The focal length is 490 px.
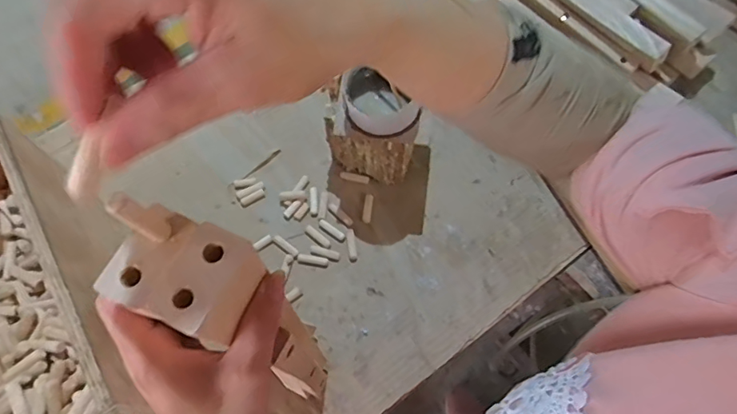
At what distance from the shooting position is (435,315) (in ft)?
2.046

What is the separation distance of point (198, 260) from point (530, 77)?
0.606ft

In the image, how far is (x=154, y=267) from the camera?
0.228m

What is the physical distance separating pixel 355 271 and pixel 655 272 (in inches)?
15.88

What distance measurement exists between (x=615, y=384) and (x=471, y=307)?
0.371 m

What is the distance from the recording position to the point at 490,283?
63.3cm

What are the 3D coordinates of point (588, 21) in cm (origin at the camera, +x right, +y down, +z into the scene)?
(33.2, -27.9, 74.2)

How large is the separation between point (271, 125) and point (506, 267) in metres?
0.391

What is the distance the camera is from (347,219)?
0.662 m

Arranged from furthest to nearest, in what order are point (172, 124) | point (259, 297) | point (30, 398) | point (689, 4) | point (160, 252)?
1. point (689, 4)
2. point (30, 398)
3. point (259, 297)
4. point (160, 252)
5. point (172, 124)

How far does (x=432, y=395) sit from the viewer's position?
1402 mm

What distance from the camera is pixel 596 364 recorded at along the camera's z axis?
0.277 metres

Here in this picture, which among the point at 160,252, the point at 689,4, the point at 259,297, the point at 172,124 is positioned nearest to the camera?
the point at 172,124

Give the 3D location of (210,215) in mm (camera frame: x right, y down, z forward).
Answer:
(-214, 11, 668)

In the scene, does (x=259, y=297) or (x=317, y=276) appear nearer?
(x=259, y=297)

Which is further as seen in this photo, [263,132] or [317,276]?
[263,132]

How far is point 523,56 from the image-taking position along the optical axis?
0.787ft

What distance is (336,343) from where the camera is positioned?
606 mm

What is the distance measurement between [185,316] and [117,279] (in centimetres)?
3.8

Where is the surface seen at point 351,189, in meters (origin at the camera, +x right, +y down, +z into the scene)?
(-0.024, -0.026, 0.697)

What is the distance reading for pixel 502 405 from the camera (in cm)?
31.4

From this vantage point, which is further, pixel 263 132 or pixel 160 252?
pixel 263 132

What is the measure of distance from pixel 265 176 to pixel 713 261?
0.557 meters
